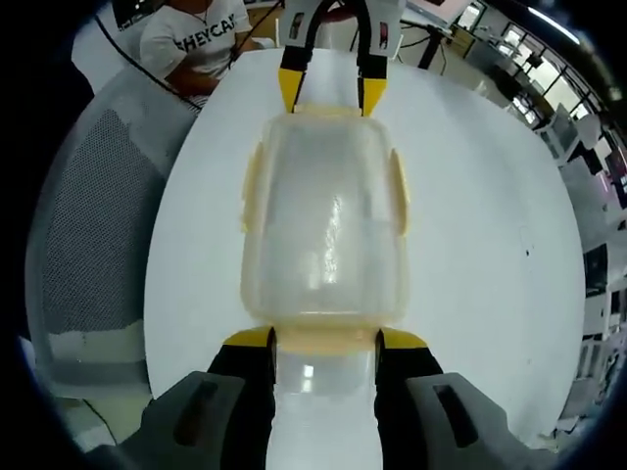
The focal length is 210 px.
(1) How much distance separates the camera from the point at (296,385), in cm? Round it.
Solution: That's 17cm.
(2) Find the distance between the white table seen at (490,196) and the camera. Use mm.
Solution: About 255mm.
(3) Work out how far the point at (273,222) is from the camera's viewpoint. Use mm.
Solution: 177mm.
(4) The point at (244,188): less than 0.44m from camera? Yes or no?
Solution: Yes.
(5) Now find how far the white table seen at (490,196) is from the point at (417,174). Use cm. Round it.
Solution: Roughly 15cm in a straight line.
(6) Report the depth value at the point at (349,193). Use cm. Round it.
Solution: 19cm from the camera.
